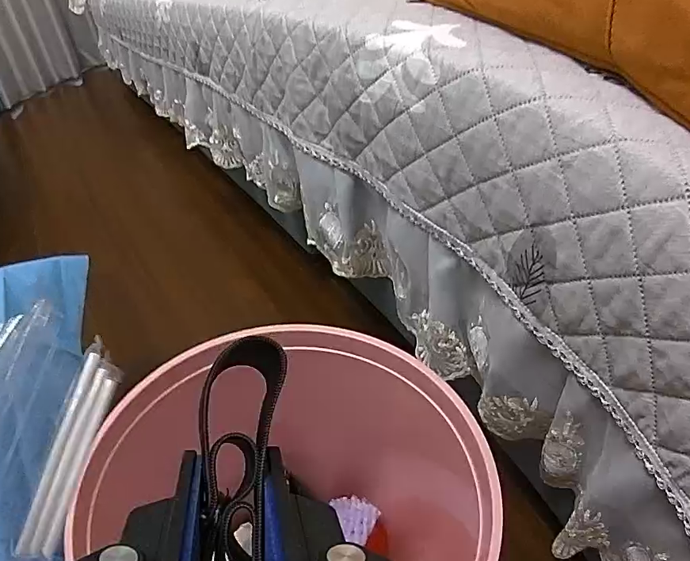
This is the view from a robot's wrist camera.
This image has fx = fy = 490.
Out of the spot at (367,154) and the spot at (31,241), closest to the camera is the spot at (367,154).
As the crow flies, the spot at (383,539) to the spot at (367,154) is 34 centimetres.
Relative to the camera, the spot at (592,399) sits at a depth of 30 centimetres.
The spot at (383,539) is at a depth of 38 centimetres.
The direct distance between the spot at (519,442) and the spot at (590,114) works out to 31 centimetres.
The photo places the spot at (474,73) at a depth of 30 centimetres.
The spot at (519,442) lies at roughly 43 centimetres from the camera.
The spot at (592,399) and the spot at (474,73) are 23 centimetres apart.
